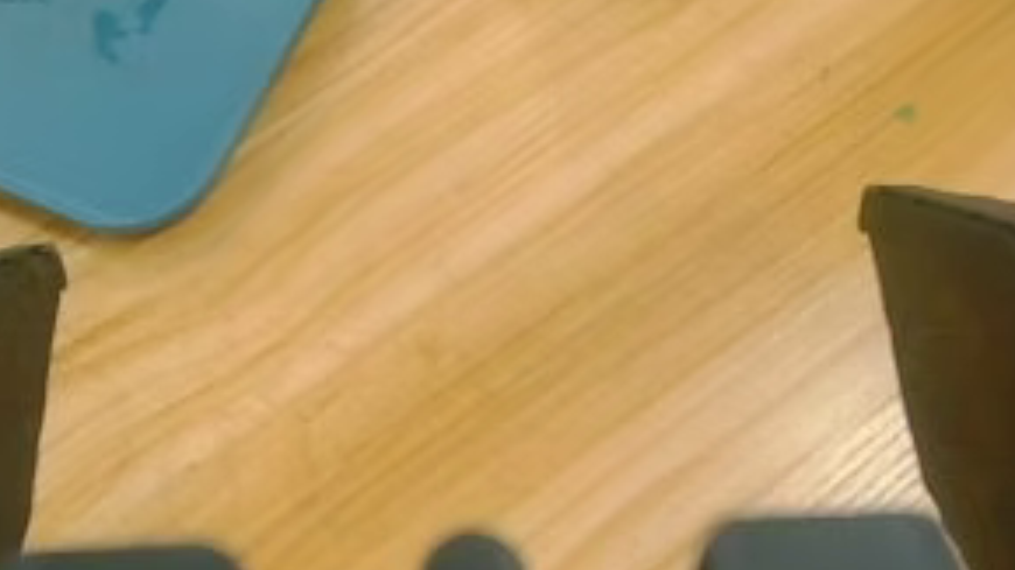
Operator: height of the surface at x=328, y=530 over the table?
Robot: ~0 millimetres
